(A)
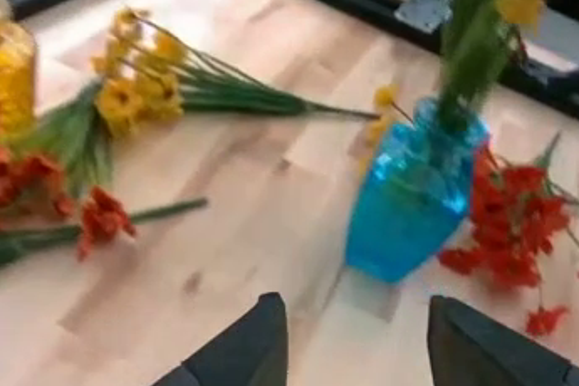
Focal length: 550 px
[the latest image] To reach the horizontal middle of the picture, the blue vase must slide left.
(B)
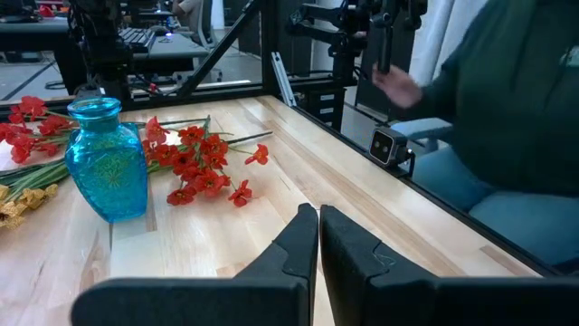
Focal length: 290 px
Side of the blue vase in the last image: left.
